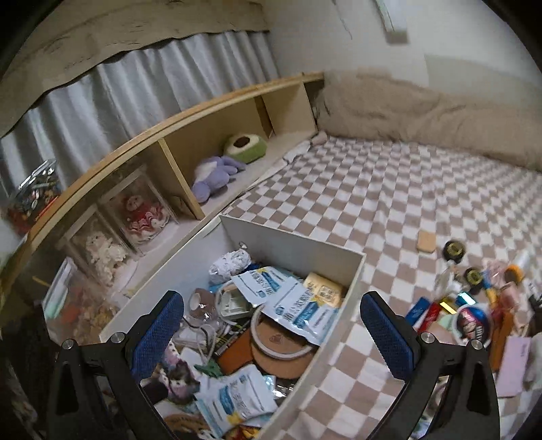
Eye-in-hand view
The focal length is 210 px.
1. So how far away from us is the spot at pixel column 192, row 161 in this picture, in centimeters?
Estimated at 73.0 cm.
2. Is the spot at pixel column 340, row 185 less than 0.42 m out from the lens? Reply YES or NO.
NO
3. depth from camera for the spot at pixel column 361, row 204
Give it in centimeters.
The camera is 47.8 cm from the spot at pixel column 361, row 204.
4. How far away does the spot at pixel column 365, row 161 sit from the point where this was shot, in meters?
About 0.620 m from the camera.
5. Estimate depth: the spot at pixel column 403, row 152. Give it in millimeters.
I'd say 613 mm.
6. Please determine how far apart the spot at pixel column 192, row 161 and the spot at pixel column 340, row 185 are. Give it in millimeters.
Roughly 543 mm.
